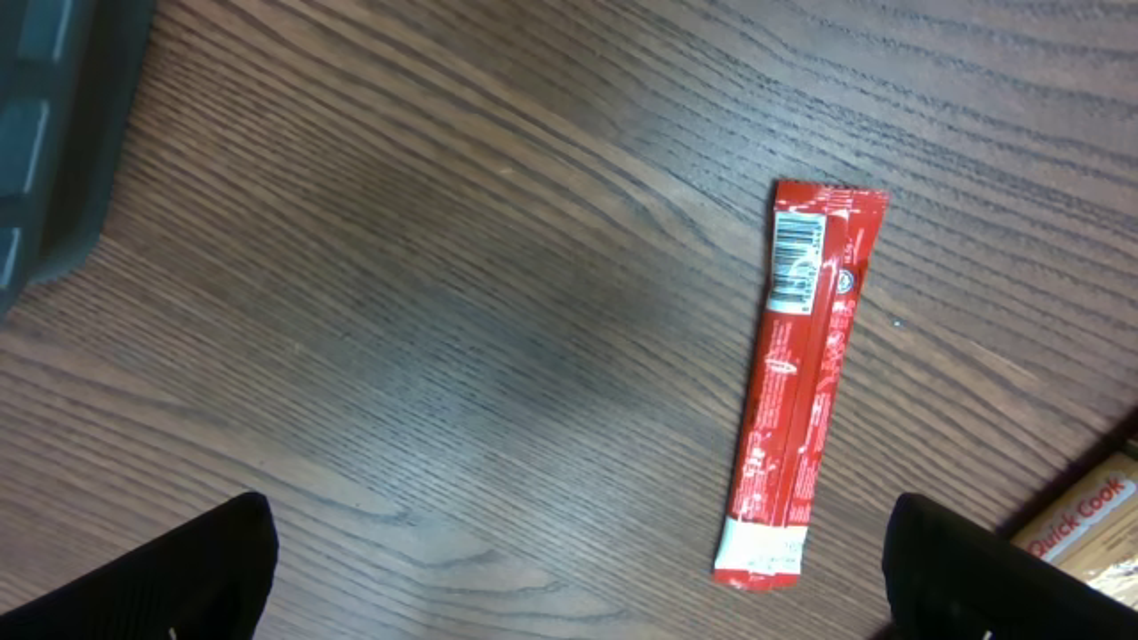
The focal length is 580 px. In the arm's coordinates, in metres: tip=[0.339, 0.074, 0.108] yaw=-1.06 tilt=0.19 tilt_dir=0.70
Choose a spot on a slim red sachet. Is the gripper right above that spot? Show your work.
Slim red sachet: pixel (827, 216)
Where the gripper would land: (581, 327)
Gap right in the picture ≈ 0.079 m
Gap up in the picture ≈ 0.041 m
Picture right, in the arm's axes = (cos(yaw), sin(yaw)) = (cos(-1.06), sin(-1.06)) = (0.489, -0.872)
Picture up, in the arm's axes = (-sin(yaw), cos(yaw)) = (0.872, 0.489)
Move = gap right × picture right + gap up × picture up = 0.079 × (0.489, -0.872) + 0.041 × (0.872, 0.489) = (0.074, -0.049) m
Target = tip + move = (0.339, 0.074) + (0.074, -0.049) = (0.413, 0.025) m
Distance to move = √(0.074² + (-0.049)²) = 0.089 m
Lined up (within 0.02 m)? 0.089 ≥ 0.02, so no
